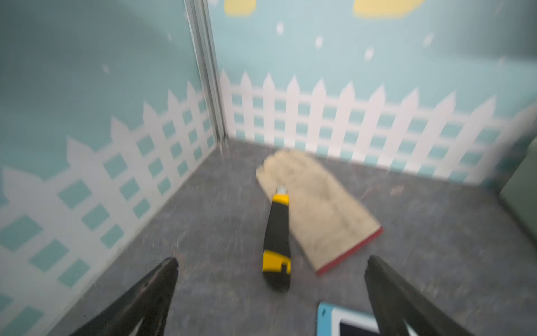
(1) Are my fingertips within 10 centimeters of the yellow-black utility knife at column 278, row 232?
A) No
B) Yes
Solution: A)
